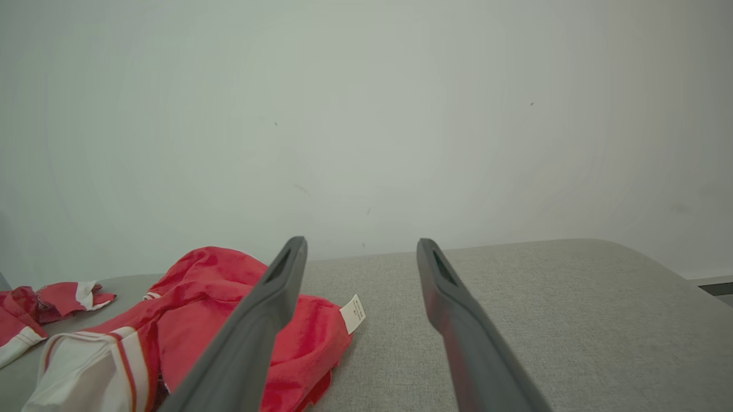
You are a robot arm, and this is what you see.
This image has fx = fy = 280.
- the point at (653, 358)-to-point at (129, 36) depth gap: 40.7 cm
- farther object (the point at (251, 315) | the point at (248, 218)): the point at (248, 218)
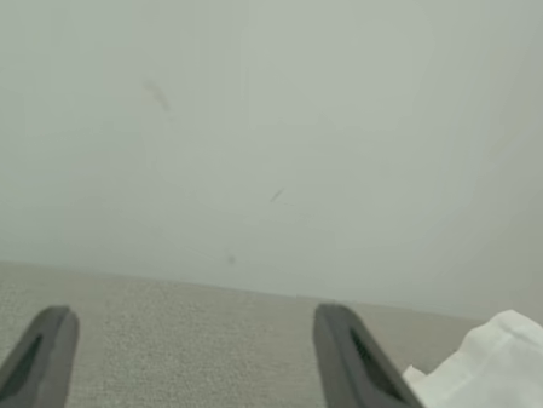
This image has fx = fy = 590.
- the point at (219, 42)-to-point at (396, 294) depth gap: 17.8 cm
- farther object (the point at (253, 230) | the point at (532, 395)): the point at (253, 230)
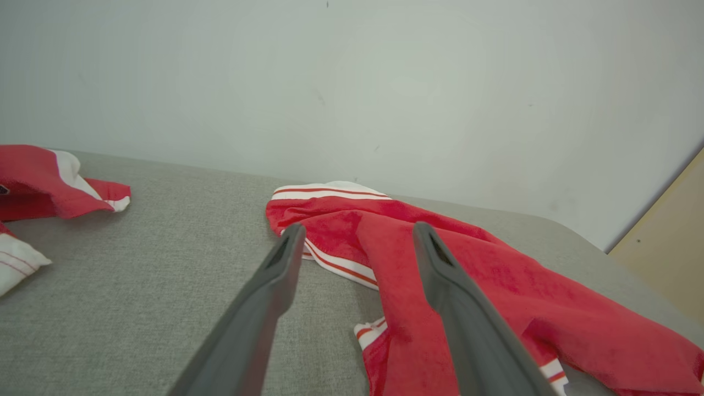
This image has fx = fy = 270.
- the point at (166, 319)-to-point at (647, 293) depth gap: 25.4 cm
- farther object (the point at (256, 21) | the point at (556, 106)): the point at (556, 106)
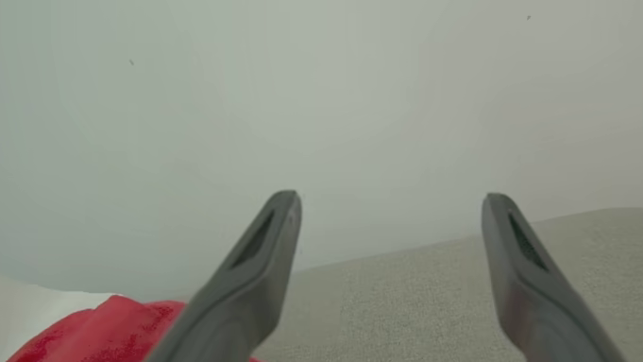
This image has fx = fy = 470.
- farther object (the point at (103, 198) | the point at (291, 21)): the point at (103, 198)
